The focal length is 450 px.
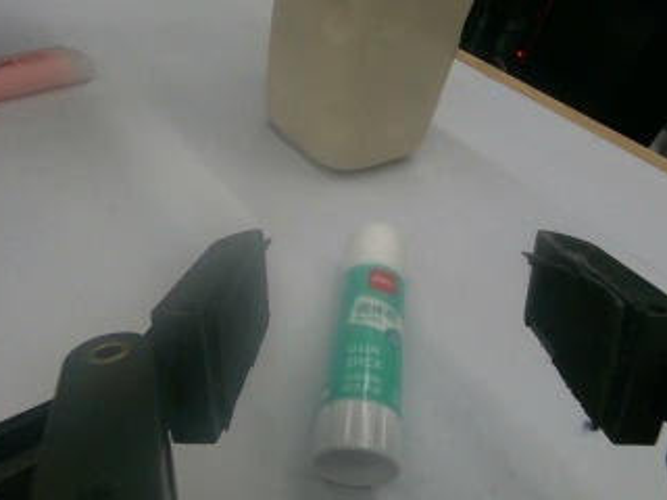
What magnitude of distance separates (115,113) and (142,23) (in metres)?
0.143

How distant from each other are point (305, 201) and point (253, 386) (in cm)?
10.7

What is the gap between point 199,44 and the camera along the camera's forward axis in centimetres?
34.9

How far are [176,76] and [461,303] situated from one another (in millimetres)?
238

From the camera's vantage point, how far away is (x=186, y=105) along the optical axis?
0.920 ft

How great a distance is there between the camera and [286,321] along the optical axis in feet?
0.572

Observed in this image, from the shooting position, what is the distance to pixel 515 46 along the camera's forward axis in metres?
1.771

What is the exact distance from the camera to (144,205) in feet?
0.683

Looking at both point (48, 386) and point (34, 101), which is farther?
point (34, 101)

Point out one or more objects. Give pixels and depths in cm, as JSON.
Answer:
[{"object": "cup", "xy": [363, 71], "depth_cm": 21.0}]

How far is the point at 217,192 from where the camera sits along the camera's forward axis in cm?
22.4

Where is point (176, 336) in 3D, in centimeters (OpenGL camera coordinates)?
(-2.3, -1.3, -7.0)

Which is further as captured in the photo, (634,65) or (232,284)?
(634,65)

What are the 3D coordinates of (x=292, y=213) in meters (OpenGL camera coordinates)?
(-0.019, 0.018, -0.223)

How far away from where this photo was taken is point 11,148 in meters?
0.220

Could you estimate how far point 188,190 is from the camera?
0.221m

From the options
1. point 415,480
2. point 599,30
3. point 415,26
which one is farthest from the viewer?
point 599,30

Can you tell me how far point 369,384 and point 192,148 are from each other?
171mm
